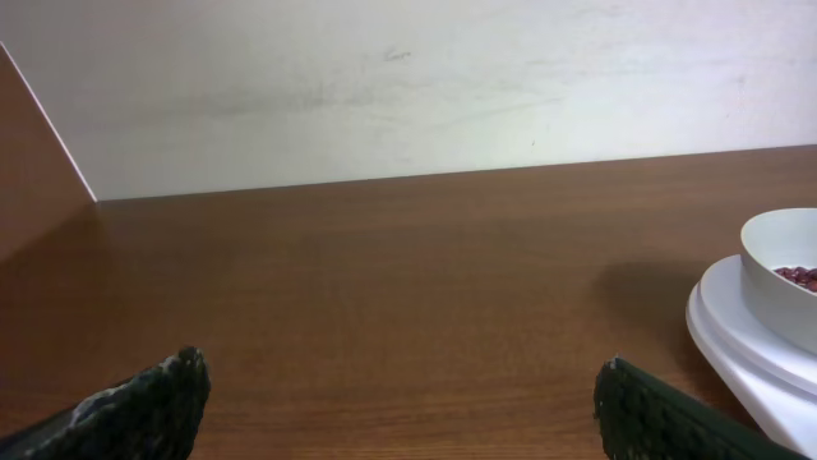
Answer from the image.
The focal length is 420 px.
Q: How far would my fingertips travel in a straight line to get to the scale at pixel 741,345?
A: 26.7 cm
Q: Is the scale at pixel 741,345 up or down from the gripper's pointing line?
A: down
